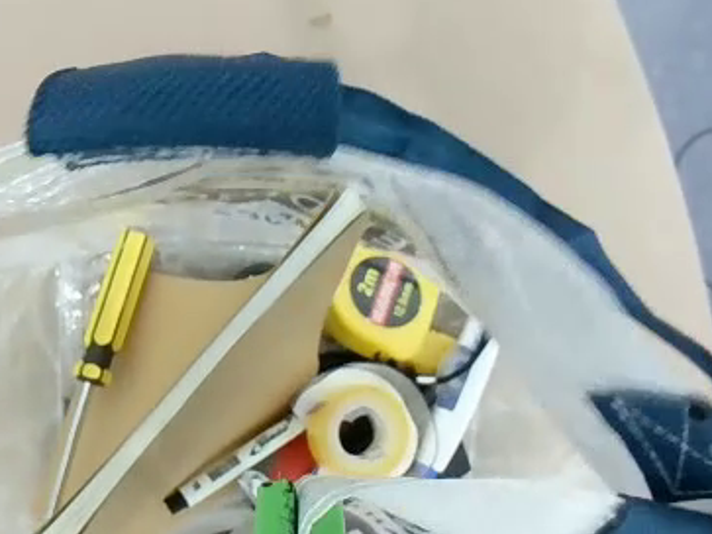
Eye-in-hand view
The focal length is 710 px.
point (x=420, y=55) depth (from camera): 16.2 inches
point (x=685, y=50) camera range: 61.4 inches
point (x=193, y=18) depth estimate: 15.0 inches
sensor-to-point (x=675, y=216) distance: 17.7 inches
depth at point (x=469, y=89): 16.5 inches
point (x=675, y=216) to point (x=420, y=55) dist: 7.9 inches
